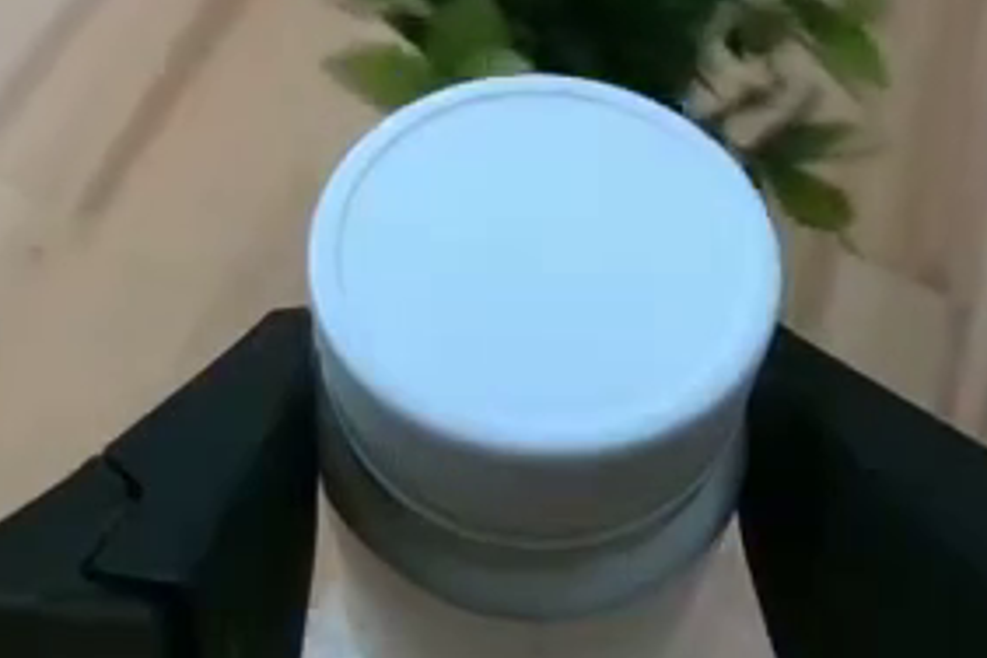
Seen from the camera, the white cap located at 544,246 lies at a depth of 8.6 centimetres.
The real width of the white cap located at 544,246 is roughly 3.4 centimetres.
